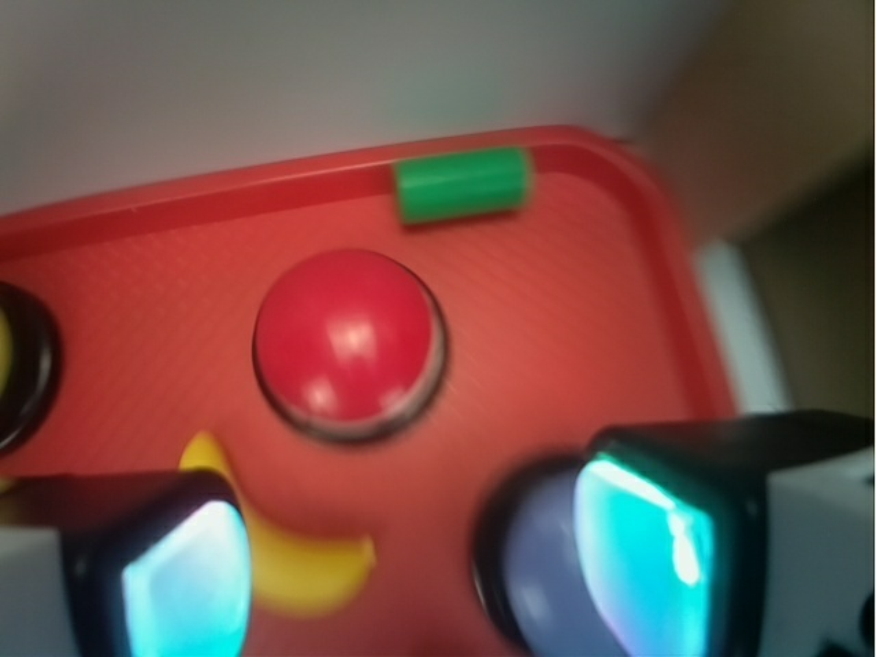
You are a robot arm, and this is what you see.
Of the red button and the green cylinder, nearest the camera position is the red button.
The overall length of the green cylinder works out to 6.1 cm.
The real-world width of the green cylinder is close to 2.9 cm.
